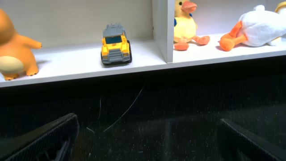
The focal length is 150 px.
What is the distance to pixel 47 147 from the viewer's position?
70 millimetres

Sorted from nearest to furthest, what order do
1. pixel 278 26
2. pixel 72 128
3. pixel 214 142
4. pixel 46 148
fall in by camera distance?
pixel 46 148
pixel 72 128
pixel 214 142
pixel 278 26

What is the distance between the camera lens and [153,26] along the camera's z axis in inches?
16.80

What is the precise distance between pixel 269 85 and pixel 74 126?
17.36 inches

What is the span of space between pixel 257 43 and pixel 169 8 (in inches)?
8.64

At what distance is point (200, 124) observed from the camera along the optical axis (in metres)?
0.273

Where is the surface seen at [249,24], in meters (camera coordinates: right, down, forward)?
(0.230, -0.119, 0.301)

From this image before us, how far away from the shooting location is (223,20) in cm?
40.9

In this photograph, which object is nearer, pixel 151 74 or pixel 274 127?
pixel 274 127

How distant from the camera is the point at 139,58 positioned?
1.067 ft

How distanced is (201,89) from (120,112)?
209 mm

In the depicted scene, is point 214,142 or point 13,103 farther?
point 13,103

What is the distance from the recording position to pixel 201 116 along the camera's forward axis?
0.291 m

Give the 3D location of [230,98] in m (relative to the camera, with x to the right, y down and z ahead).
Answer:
(0.206, 0.041, 0.325)

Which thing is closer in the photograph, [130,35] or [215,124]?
[215,124]

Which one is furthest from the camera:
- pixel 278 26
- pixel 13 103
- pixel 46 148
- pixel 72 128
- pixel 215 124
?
pixel 13 103

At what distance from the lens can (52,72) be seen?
1.011 ft

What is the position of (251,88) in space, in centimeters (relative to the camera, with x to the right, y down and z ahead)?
(27.0, 1.9, 34.6)

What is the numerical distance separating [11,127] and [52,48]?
0.782ft

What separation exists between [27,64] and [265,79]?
55.7 cm

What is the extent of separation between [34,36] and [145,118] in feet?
1.368

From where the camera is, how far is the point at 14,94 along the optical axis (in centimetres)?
42.3

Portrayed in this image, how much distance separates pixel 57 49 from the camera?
431 millimetres
